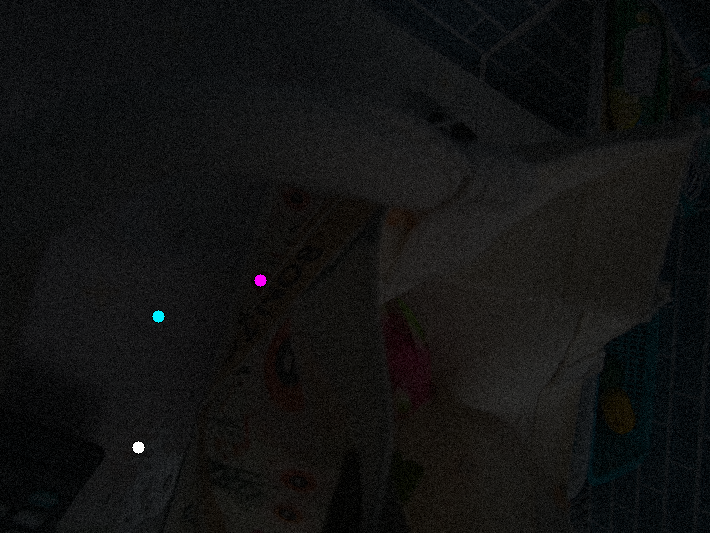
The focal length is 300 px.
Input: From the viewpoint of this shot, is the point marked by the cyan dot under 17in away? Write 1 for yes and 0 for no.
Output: 1
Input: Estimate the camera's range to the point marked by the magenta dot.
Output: 12.0in.
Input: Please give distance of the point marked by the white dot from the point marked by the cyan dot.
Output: Around 4.3in, point to point.
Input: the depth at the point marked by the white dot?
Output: It's roughly 10.1in from the lens.
